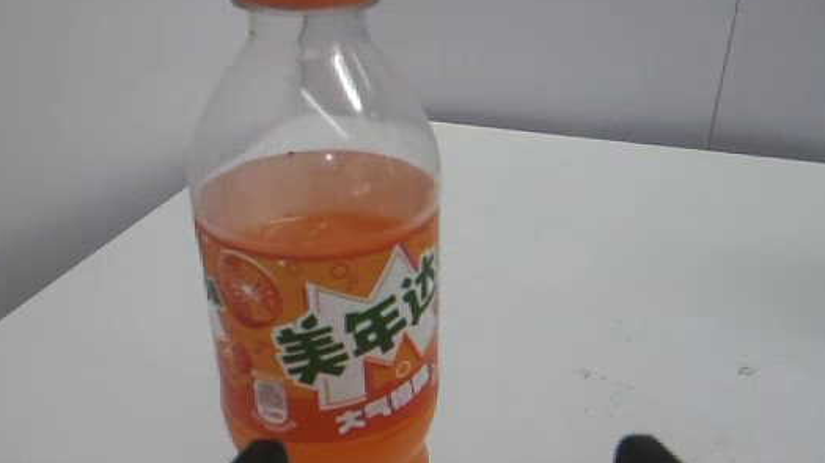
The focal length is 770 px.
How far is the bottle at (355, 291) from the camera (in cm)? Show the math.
Real span ≈ 5.4 cm
Endpoints: (208, 291), (436, 291)
Span in pixels = 436 - 208 = 228 px
Distance = focal length · real span / span in pixels = 770 · 5.4 / 228 = 18.2 cm
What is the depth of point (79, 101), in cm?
48.4
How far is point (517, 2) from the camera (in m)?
0.656
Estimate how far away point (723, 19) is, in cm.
61.7
